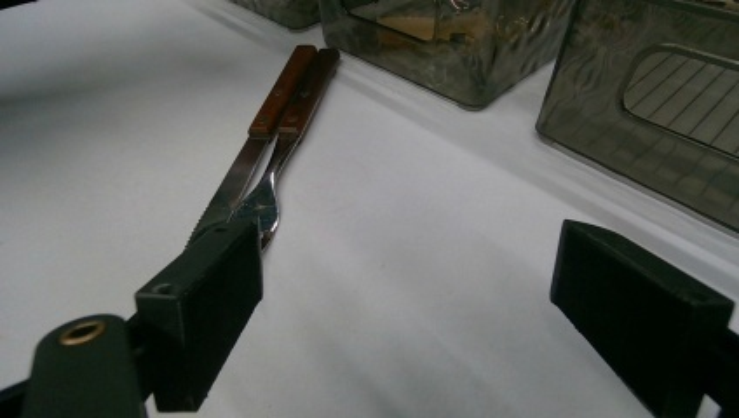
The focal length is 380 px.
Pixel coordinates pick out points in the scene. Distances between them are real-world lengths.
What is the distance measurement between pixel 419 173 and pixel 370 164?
0.026m

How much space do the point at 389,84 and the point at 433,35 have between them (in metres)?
0.047

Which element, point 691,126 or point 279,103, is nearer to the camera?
point 691,126

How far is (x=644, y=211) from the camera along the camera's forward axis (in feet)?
0.548

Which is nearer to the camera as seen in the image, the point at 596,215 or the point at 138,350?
the point at 138,350

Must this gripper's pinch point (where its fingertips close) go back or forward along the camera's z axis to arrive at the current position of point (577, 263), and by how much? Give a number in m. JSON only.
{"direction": "back", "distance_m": 0.026}

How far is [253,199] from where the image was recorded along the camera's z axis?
18.4 centimetres

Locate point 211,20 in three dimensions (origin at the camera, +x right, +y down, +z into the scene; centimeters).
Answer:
(-14.8, -17.8, 35.3)

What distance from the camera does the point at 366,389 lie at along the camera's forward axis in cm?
12.6

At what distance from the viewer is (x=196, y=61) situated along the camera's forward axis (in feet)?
0.976

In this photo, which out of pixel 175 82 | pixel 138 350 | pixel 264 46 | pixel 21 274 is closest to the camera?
pixel 138 350

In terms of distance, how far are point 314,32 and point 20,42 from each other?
0.911ft

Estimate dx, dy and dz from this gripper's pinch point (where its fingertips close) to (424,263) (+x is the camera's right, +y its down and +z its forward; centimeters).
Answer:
(1.4, 1.6, 4.5)

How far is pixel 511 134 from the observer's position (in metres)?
0.209

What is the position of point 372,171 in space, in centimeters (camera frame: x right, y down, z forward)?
(0.2, -1.9, 19.7)

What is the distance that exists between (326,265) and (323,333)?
0.099 feet

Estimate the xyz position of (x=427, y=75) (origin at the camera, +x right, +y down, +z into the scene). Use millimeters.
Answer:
(36, -83, 235)

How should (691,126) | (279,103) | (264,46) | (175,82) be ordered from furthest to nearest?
(264,46), (175,82), (279,103), (691,126)

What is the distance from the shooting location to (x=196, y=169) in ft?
0.685

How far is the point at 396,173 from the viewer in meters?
0.194

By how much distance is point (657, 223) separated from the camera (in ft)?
0.531

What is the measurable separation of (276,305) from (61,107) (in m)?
0.242

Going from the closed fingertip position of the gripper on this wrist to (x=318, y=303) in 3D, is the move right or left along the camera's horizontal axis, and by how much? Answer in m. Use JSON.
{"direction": "left", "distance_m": 0.029}

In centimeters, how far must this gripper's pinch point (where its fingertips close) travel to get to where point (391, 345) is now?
4.8

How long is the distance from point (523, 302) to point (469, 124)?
0.112 metres

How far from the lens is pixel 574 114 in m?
0.180

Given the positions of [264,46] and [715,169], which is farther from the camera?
[264,46]
